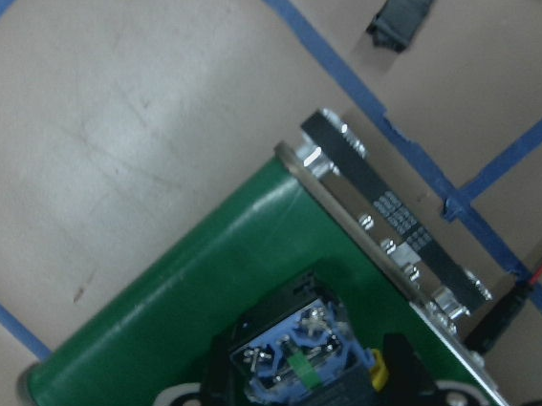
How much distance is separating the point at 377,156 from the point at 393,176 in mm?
14

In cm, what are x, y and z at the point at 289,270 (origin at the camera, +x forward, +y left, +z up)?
(17.3, -0.7, -2.7)

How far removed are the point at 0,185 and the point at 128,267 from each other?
3.31 inches

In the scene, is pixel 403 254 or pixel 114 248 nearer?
pixel 403 254

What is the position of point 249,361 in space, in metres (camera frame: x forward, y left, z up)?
(0.142, 0.007, -0.051)

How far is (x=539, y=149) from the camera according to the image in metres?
0.23

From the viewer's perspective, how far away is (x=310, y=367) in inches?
5.20

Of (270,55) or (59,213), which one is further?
(59,213)

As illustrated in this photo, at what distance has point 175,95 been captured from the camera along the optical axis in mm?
234

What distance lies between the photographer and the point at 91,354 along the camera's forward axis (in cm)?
18.4

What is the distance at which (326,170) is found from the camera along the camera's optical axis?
168 mm

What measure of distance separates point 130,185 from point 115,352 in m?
0.10

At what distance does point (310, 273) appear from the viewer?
0.17m

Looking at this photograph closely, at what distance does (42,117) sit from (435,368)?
0.23 metres

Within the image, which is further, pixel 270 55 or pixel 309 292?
pixel 270 55

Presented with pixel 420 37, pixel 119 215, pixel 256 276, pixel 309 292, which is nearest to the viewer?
pixel 309 292

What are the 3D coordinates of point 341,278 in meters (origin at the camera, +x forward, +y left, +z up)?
(0.173, -0.028, -0.030)

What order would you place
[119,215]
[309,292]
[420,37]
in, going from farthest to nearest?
[119,215], [420,37], [309,292]

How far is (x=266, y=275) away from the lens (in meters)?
0.17

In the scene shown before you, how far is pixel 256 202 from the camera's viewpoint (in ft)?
0.56

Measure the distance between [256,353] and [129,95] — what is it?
157 millimetres

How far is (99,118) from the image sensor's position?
23.8cm

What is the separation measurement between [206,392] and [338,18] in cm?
18.5
